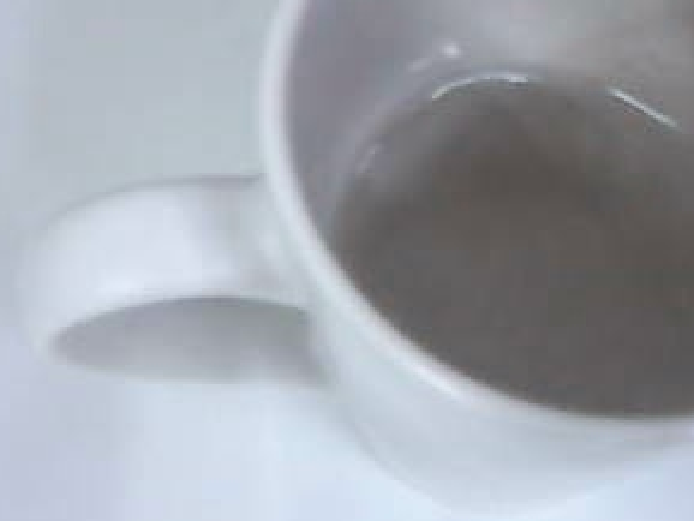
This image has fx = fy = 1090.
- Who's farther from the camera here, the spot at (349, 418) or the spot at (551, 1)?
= spot at (349, 418)
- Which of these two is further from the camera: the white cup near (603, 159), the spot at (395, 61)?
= white cup near (603, 159)
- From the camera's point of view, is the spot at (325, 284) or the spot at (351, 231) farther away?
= spot at (351, 231)
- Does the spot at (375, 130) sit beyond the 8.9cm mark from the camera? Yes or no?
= Yes
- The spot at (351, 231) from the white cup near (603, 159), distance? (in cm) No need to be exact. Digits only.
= 5
